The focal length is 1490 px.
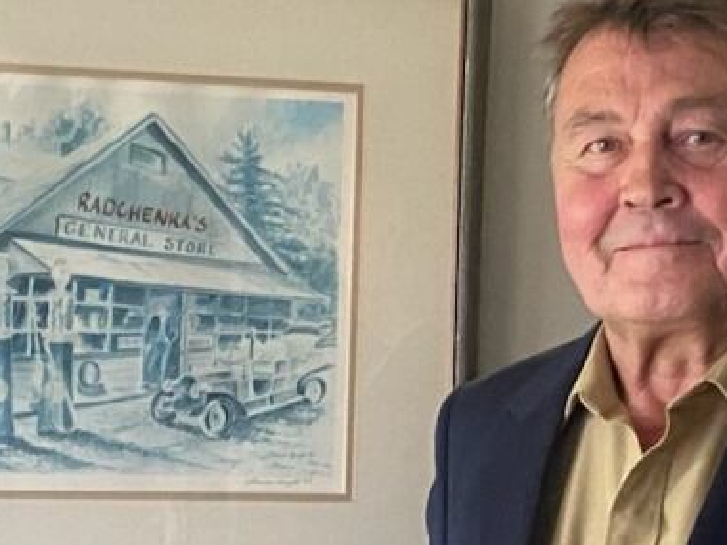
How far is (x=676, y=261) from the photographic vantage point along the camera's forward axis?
1027 millimetres

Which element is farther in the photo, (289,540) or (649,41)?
(289,540)

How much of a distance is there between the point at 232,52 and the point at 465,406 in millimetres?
371

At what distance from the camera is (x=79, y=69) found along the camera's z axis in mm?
1297

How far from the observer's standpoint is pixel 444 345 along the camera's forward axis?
4.39ft

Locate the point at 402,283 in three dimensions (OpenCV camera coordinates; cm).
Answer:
(4, 1, 133)

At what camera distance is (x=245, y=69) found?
132 centimetres

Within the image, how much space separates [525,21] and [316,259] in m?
0.29

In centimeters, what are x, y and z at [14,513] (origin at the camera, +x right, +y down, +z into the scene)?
(-30, 20, 129)

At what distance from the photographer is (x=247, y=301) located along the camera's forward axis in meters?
1.32

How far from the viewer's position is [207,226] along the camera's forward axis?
1.31 meters

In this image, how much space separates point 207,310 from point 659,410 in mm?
422

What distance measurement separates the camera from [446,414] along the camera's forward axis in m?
1.25

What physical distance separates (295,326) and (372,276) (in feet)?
0.26

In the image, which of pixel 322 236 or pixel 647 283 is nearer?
pixel 647 283

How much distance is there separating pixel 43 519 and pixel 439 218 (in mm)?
429

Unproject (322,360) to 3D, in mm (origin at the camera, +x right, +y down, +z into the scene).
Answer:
(-36, 78, 1326)

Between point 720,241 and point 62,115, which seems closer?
point 720,241

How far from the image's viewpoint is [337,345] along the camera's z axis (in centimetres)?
133

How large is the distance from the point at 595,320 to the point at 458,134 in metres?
0.22

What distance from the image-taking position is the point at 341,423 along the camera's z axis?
4.36ft
